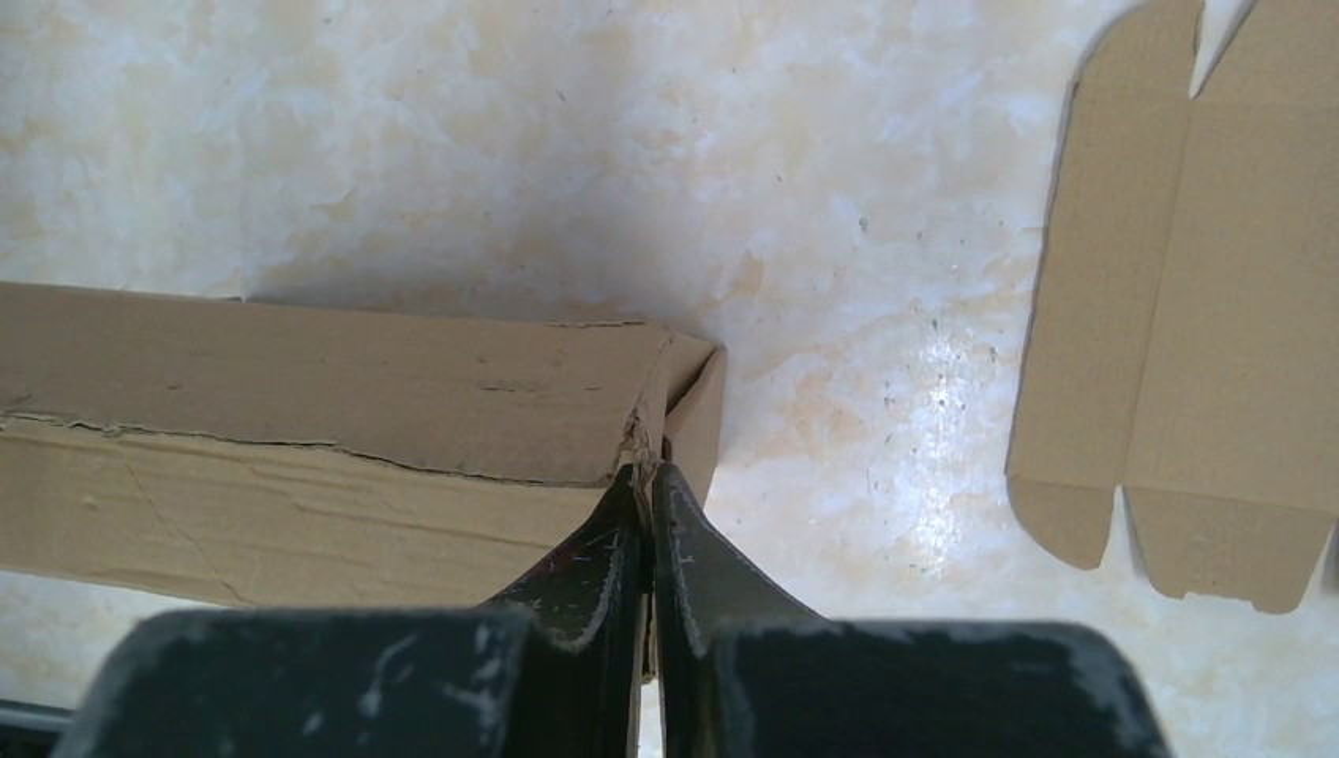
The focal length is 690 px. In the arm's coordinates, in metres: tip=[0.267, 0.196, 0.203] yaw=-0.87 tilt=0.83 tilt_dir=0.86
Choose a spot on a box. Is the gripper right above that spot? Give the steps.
Box: pixel (267, 454)
Where the gripper would land: (721, 409)
Gap right in the image ≈ -0.090 m
Gap up in the image ≈ 0.004 m
Image right, in the arm's axes = (cos(yaw), sin(yaw)) = (cos(-0.87), sin(-0.87)) = (0.645, -0.764)
Image up, in the arm's axes = (-sin(yaw), cos(yaw)) = (0.764, 0.645)
Move = gap right * image right + gap up * image up = -0.090 * (0.645, -0.764) + 0.004 * (0.764, 0.645) = (-0.055, 0.071) m
New position = tip + move = (0.267, 0.196) + (-0.055, 0.071) = (0.212, 0.267) m
Distance to move = sqrt((-0.055)^2 + 0.071^2) = 0.090 m
Lined up (within 0.02 m)? 0.090 >= 0.02, so no
